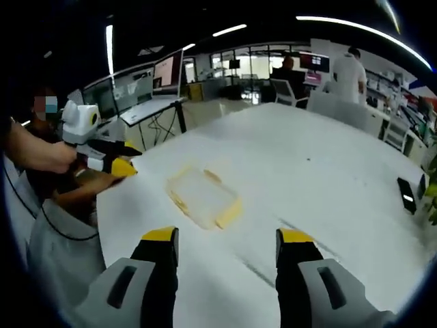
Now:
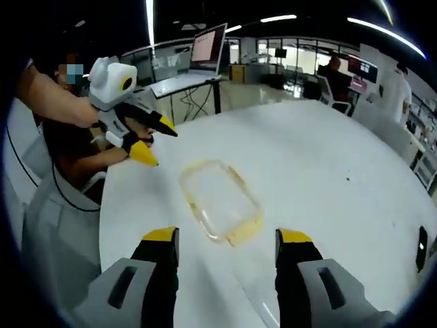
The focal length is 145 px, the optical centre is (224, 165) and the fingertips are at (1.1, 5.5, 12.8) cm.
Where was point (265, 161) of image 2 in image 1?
[234, 161]
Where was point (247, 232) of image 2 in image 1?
[231, 216]
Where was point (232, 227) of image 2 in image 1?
[218, 215]
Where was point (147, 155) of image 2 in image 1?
[128, 166]
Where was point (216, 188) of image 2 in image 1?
[198, 189]
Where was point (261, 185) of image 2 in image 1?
[234, 180]
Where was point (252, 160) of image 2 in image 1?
[224, 162]
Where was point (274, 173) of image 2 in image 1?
[243, 168]
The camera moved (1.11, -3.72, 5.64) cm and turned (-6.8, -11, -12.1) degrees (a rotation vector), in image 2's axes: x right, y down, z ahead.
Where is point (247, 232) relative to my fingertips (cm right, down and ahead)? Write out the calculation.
Same point in image 1: (231, 216)
Lens distortion: too large to triangulate
Depth ≈ 21.3 cm
Right of the camera ≈ 3.6 cm
Down from the camera ≈ 10.6 cm
Offset = (right, down, depth) − fingertips = (3.6, 10.6, 21.3) − (1.1, 5.5, 12.8) = (2.5, 5.1, 8.5) cm
Would the fingertips close on that exact spot? no
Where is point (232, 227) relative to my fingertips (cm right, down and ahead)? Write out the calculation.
Same point in image 1: (218, 215)
Lens distortion: too large to triangulate
Depth ≈ 22.1 cm
Right of the camera ≈ 1.3 cm
Down from the camera ≈ 10.1 cm
Offset = (right, down, depth) − fingertips = (1.3, 10.1, 22.1) − (1.1, 5.5, 12.8) = (0.2, 4.6, 9.3) cm
Would the fingertips close on that exact spot? no
